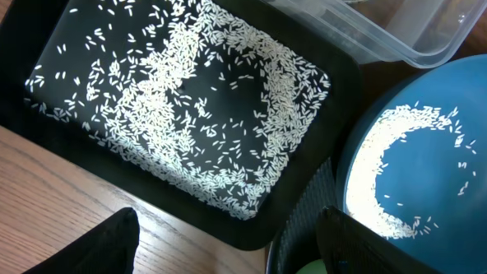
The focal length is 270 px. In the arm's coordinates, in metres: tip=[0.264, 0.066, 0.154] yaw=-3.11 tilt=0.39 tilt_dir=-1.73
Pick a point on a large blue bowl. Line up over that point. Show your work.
Large blue bowl: pixel (423, 178)
Spot straight below the gripper: (215, 148)
Error right in the picture ≈ 0.209 m
Error up in the picture ≈ -0.030 m
Picture right, in the arm's axes = (cos(yaw), sin(yaw)) = (cos(-3.11), sin(-3.11)) = (-1.000, -0.032)
Picture up, in the arm's axes = (-sin(yaw), cos(yaw)) = (0.032, -1.000)
Move = error right · picture right + error up · picture up = 0.209 · (-1.000, -0.032) + (-0.030) · (0.032, -1.000) = (-0.210, 0.023) m
Target = tip + move = (0.264, 0.066) + (-0.210, 0.023) = (0.054, 0.089) m
Distance to move = √((-0.210)² + 0.023²) = 0.211 m
Lined up to begin with (within 0.02 m)? 0.211 ≥ 0.02, so no
